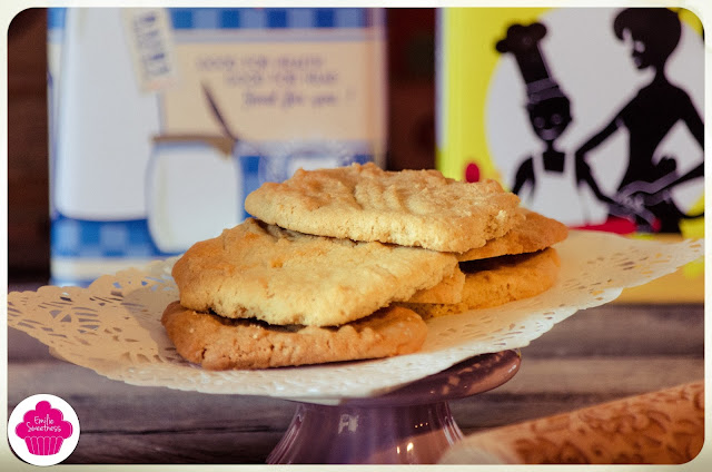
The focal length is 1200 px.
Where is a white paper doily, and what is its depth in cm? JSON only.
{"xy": [152, 359], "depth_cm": 34.1}
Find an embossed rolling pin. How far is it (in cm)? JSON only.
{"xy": [599, 434], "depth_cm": 38.8}
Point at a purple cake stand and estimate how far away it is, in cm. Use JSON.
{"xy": [392, 420], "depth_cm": 37.7}
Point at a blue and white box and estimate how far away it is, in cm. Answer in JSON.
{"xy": [198, 118], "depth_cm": 39.2}
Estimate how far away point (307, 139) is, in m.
0.40
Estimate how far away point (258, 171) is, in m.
0.40
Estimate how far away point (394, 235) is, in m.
0.35
